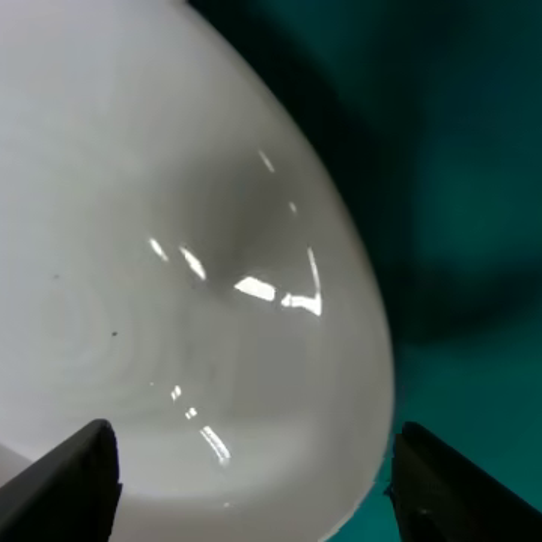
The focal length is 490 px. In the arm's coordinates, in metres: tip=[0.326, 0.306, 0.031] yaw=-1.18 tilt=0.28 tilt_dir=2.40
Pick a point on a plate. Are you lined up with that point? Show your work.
Plate: at (71, 258)
Spot straight below the gripper: (276, 371)
Error right in the picture ≈ -0.051 m
Error up in the picture ≈ 0.021 m
Picture right, in the arm's axes = (cos(yaw), sin(yaw)) = (cos(-1.18), sin(-1.18)) = (0.381, -0.925)
Picture up, in the arm's axes = (-sin(yaw), cos(yaw)) = (0.925, 0.381)
Move = error right × picture right + error up × picture up = -0.051 × (0.381, -0.925) + 0.021 × (0.925, 0.381) = (0.000, 0.055) m
New position = tip + move = (0.326, 0.306) + (0.000, 0.055) = (0.326, 0.361) m
Length of the move = √(0.000² + 0.055²) = 0.055 m
Lined up (within 0.02 m)? 0.055 ≥ 0.02, so no
